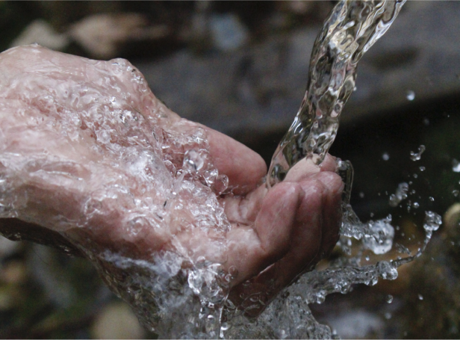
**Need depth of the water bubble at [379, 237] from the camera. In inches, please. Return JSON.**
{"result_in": 17.2}

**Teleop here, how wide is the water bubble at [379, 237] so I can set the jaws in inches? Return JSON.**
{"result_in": 0.7}

